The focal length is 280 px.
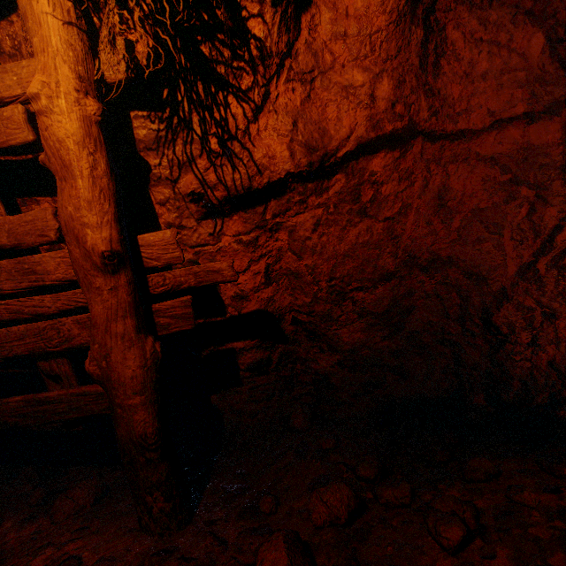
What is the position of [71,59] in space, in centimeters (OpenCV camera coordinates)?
(-128, -135, 171)

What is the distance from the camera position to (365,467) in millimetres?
2141

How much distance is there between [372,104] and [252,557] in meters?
3.16

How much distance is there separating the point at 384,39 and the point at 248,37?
3.17ft

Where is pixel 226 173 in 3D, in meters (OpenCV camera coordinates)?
(-0.45, -0.88, 2.29)

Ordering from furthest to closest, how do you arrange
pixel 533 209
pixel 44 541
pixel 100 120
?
pixel 533 209
pixel 44 541
pixel 100 120

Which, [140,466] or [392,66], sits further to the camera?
[392,66]

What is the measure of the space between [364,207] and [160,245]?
1.64 meters

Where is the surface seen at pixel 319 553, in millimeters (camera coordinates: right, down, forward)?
(217, 1595, 1671)

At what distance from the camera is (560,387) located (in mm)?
2520

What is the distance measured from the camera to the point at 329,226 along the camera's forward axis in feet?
7.93

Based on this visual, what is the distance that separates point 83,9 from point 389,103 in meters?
2.17

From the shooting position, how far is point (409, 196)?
2393 millimetres

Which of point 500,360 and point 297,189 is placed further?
point 500,360

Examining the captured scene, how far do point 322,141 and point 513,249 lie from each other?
1.96 m

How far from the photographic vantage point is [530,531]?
1476 millimetres

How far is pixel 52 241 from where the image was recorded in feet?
6.66

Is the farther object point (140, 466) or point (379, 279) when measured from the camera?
point (379, 279)

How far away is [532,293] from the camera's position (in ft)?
8.32

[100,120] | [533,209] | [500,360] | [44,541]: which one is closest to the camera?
[100,120]

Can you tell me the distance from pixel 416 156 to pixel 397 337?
5.34 feet

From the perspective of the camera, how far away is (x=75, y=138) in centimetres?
169

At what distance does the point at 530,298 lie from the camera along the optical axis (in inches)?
100
